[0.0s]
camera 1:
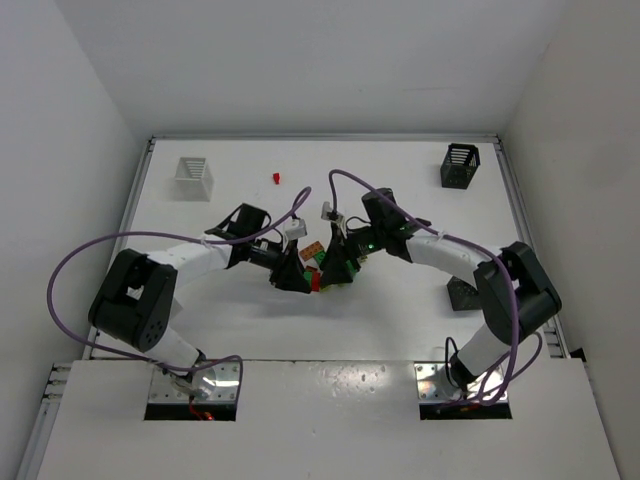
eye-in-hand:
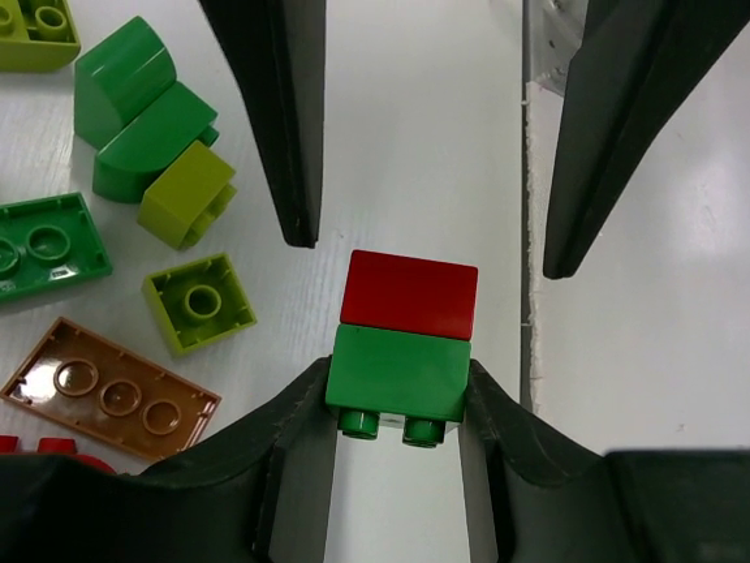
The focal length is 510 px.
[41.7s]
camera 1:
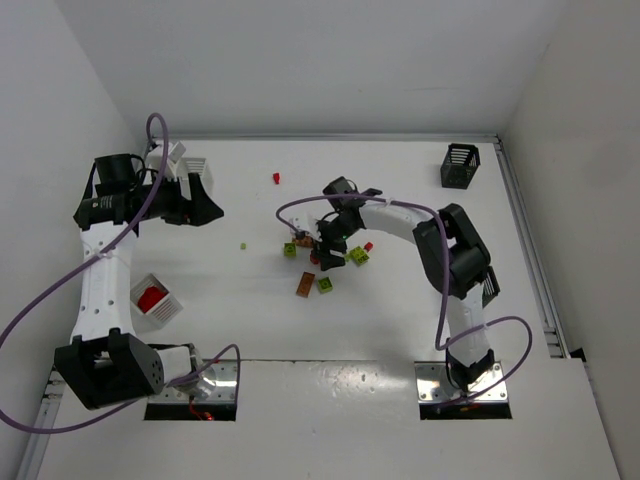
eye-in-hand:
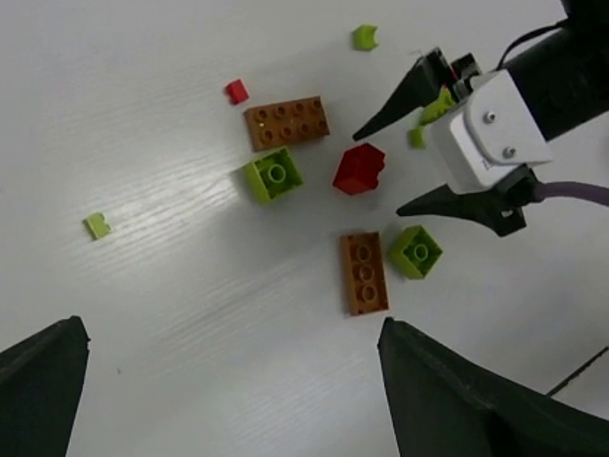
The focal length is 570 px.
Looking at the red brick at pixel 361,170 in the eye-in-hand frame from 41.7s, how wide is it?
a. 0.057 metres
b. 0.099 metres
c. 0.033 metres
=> c.
